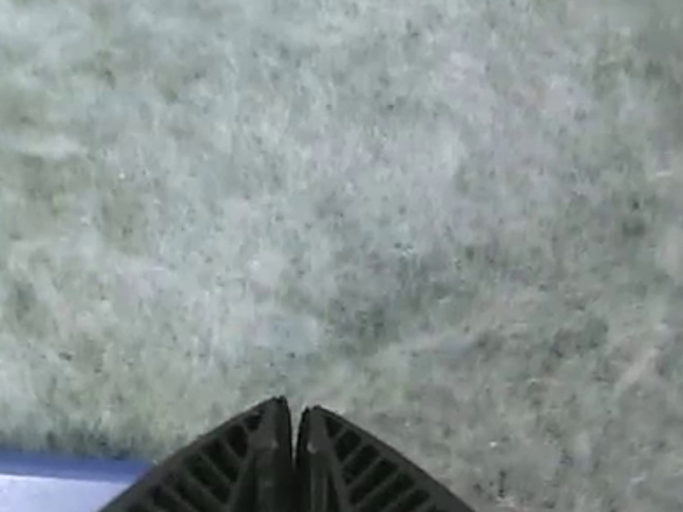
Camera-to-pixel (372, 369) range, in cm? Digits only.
14.5
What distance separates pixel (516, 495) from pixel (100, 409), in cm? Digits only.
7.9
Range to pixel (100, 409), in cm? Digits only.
14.0
